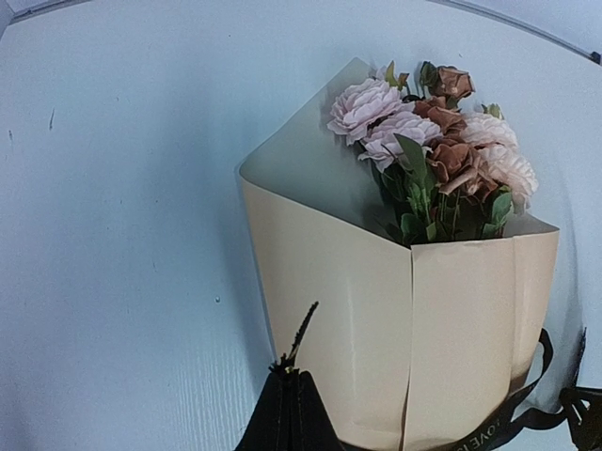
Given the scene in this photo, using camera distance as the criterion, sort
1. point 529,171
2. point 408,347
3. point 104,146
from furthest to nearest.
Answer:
point 104,146, point 529,171, point 408,347

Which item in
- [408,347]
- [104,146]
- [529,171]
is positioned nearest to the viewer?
[408,347]

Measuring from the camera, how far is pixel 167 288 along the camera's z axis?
0.825 ft

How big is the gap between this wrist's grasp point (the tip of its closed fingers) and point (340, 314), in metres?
0.118

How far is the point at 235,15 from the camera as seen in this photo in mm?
310

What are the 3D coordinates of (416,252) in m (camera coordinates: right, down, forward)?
(0.085, 0.023, 0.210)

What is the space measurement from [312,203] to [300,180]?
0.90 inches

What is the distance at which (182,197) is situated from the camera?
0.267 metres

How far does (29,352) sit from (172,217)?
20.9cm

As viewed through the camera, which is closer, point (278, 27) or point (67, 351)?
point (67, 351)

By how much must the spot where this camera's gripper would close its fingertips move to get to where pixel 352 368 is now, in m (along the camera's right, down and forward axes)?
(0.041, 0.053, 0.112)

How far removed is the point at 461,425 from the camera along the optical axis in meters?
0.210

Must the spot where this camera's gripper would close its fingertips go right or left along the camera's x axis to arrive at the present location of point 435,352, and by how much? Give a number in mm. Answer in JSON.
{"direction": "right", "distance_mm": 105}

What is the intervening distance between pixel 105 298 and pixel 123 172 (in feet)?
0.377

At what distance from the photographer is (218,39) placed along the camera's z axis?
30.0 centimetres

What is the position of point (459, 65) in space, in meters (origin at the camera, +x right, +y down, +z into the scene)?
(0.209, -0.194, 0.333)

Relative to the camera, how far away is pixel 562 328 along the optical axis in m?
0.287

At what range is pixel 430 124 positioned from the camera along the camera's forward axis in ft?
0.751

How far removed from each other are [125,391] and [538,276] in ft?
1.282

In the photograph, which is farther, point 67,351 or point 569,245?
point 569,245

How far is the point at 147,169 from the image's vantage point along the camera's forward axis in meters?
0.268

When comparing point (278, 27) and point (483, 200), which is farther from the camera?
point (278, 27)

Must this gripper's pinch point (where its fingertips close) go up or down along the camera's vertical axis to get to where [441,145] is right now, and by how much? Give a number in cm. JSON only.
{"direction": "up", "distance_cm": 10.6}

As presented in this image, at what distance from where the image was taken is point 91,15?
294mm

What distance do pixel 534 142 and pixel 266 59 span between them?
1.147 ft

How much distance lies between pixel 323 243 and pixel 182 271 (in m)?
0.124

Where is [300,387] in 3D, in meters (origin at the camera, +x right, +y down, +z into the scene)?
(0.002, 0.046, 0.079)
